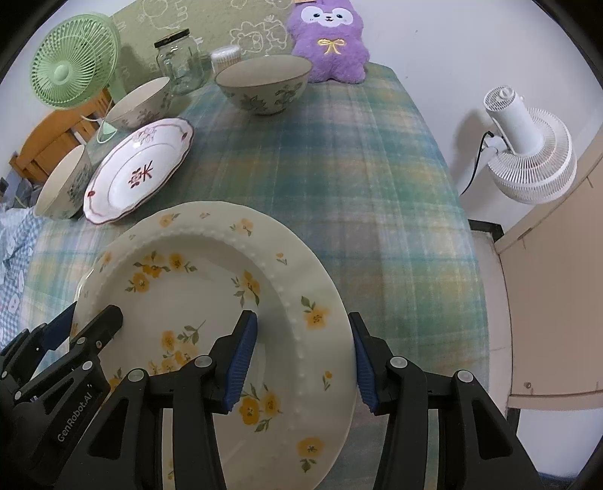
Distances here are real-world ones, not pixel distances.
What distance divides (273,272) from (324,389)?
0.200 feet

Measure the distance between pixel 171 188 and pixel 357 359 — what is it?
255 millimetres

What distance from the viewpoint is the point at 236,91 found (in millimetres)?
204

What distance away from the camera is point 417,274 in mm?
181

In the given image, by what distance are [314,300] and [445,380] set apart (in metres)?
0.068

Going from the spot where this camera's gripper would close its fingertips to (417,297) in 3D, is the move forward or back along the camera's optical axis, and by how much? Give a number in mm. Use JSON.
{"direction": "forward", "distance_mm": 44}

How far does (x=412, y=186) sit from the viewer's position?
0.716 ft

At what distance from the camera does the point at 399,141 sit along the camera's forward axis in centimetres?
24.7

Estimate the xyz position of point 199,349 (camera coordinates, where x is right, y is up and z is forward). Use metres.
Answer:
(-0.062, -0.056, 0.127)

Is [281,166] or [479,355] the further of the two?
[281,166]

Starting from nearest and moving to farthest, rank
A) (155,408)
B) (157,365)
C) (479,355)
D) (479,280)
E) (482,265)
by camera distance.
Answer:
(155,408)
(157,365)
(479,355)
(479,280)
(482,265)

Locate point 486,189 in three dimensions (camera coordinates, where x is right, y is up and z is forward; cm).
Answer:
(78.1, 29.0, 70.8)

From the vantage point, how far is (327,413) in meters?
0.083

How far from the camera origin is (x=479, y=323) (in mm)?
159

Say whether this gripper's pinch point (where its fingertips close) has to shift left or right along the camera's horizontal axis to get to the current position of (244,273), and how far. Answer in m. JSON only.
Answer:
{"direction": "left", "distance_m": 0.033}

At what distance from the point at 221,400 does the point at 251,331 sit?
0.155 feet

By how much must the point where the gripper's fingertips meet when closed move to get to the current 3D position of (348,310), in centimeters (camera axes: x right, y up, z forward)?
(3.6, -0.3, 4.3)

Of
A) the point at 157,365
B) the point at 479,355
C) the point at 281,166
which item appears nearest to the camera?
the point at 157,365

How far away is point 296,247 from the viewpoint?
0.119 meters

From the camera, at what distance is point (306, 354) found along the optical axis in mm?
95

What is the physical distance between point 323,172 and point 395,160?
0.291ft

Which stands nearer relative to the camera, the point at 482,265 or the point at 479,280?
the point at 479,280

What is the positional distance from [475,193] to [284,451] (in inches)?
42.23

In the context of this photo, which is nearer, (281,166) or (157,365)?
(157,365)

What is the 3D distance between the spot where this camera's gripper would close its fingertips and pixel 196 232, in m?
0.084

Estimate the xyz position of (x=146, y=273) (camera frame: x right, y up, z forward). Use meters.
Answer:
(-0.111, -0.011, 0.141)

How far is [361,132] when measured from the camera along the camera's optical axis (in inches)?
9.97
